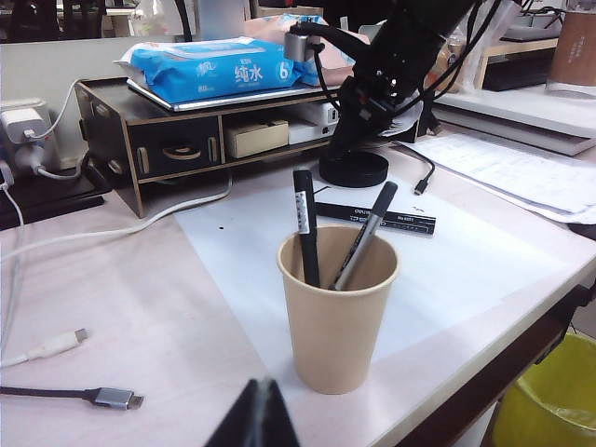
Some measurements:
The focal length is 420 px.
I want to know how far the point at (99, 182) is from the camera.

21.9 inches

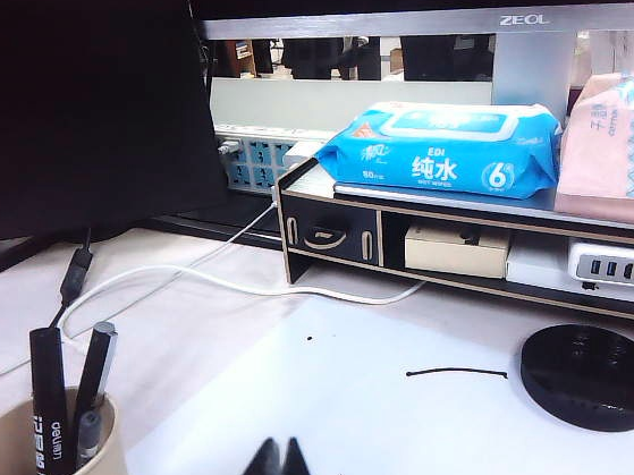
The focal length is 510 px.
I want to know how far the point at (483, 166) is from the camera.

16.2 inches

